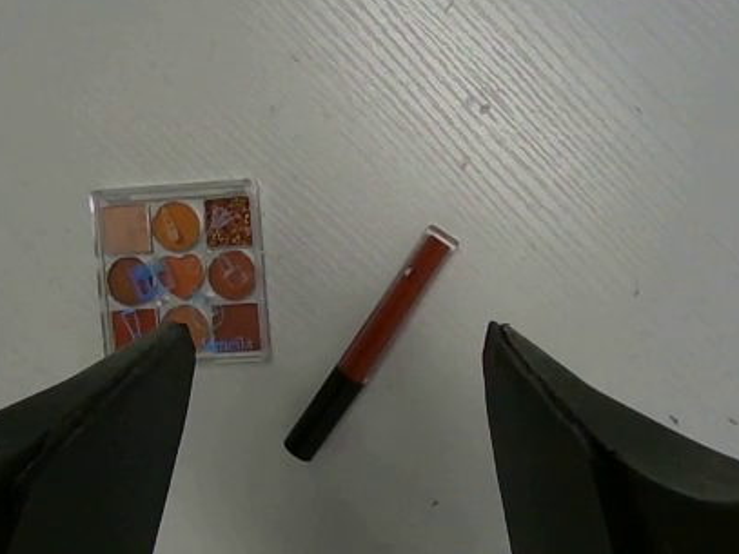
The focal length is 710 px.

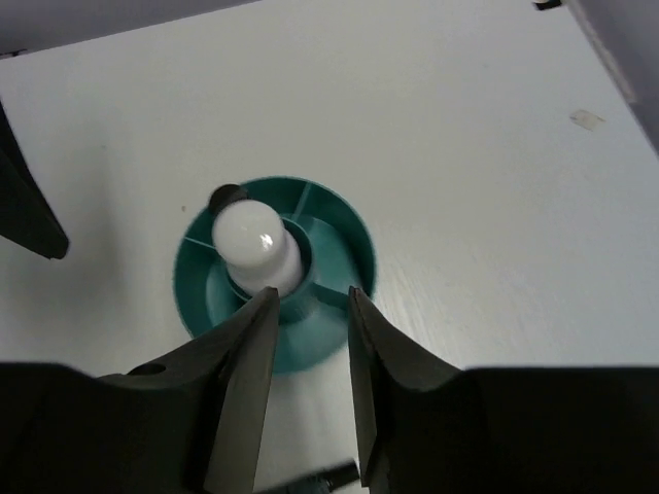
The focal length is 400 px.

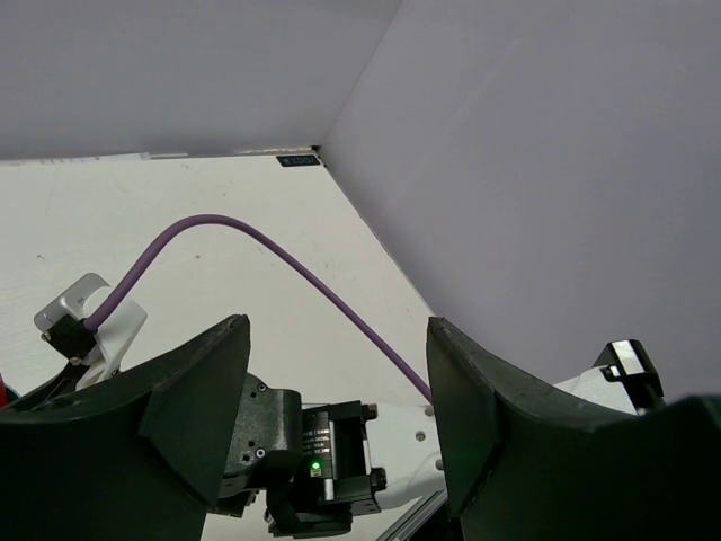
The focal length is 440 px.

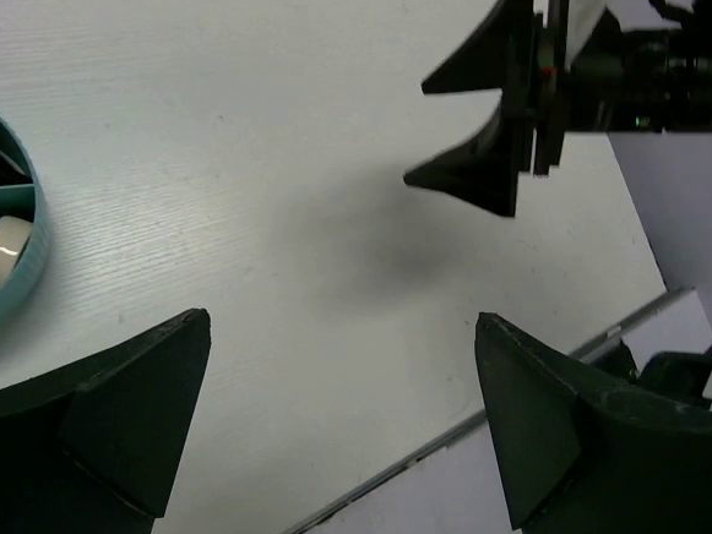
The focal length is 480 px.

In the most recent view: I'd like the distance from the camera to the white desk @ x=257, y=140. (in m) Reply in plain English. I'd say 0.428m.
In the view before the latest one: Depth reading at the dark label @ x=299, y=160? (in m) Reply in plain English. Its depth is about 0.981m.
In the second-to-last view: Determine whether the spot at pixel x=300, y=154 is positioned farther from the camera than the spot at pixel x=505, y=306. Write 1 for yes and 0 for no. 1
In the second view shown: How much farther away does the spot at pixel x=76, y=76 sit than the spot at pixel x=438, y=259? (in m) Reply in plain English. The spot at pixel x=76, y=76 sits 0.076m further back.
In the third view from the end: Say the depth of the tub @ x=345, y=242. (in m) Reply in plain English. The camera is 0.353m from the tub @ x=345, y=242.
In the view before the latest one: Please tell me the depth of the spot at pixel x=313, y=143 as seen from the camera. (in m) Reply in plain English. I'd estimate 1.052m.
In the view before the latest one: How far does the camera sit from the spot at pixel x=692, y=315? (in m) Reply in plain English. Roughly 0.628m from the viewpoint.
